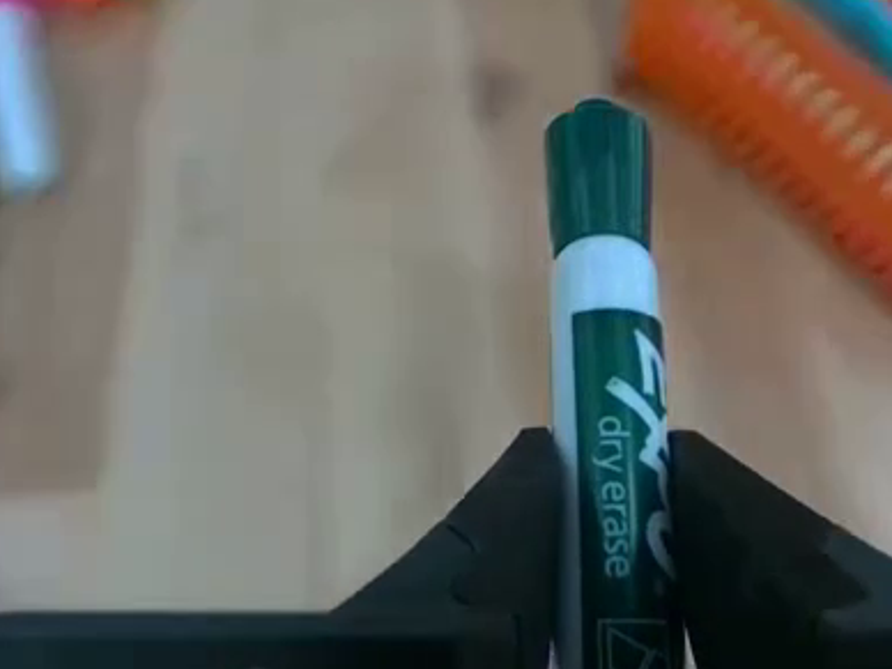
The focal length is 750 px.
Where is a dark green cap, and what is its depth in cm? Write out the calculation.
Location: (596, 136)
Edges: (547, 178), (648, 173)
Size in pixels = sqrt((648 - 547)^2 + (178 - 173)^2) = 101 px
True size: about 1.6 cm
Depth = focal length * true size / size in pixels = 750 * 1.6 / 101 = 11.9 cm
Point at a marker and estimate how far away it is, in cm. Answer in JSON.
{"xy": [621, 644], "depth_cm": 8.4}
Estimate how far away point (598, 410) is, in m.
0.096
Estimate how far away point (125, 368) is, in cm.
16.1
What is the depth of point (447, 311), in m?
0.186
